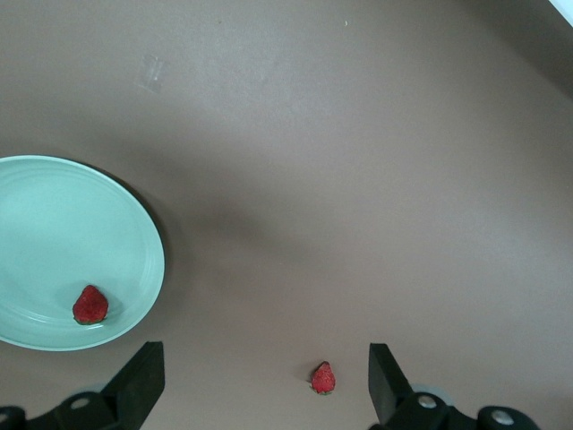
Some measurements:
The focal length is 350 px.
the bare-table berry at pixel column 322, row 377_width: 0.032 metres
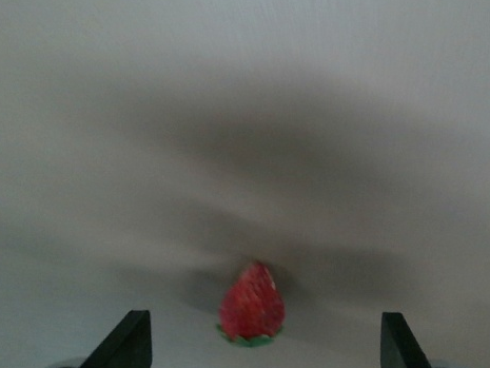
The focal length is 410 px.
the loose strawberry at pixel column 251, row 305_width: 0.030 metres
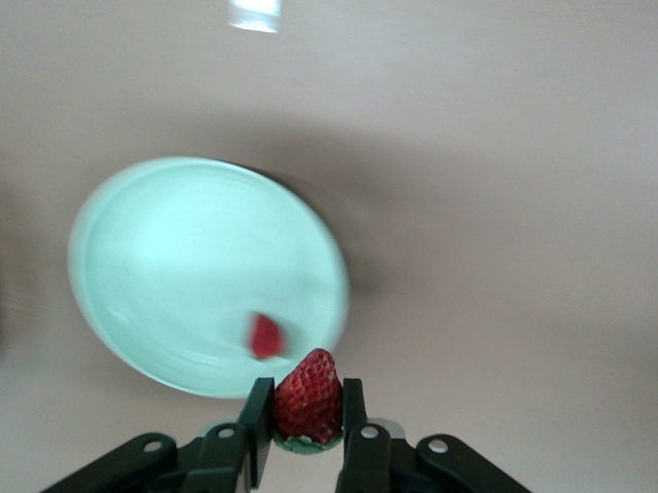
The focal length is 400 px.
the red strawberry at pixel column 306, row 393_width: 0.025 metres
